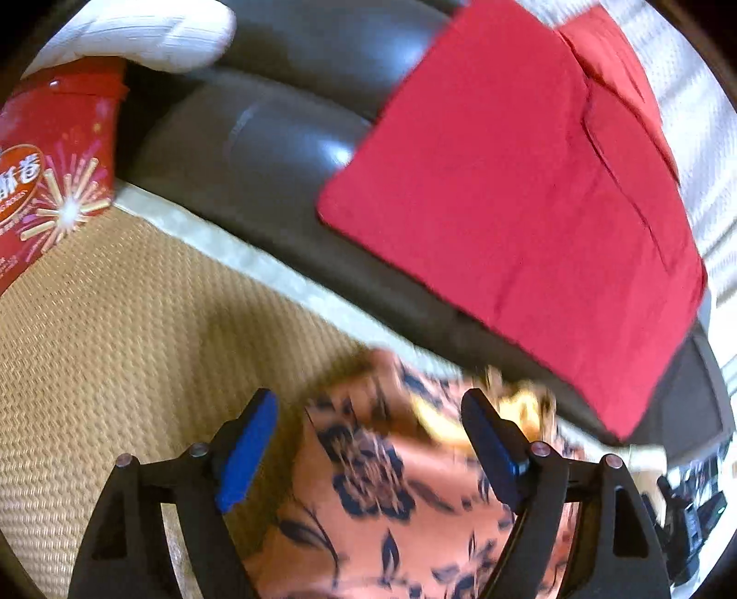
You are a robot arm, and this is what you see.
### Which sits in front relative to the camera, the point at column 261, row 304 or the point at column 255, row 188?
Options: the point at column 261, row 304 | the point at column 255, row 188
the point at column 261, row 304

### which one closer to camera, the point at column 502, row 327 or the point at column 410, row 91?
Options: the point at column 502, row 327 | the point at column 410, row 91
the point at column 410, row 91

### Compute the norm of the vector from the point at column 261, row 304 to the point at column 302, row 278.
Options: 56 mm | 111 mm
56 mm

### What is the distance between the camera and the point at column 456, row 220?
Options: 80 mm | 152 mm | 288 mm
288 mm

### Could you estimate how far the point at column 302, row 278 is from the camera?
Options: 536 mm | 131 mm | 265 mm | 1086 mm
265 mm

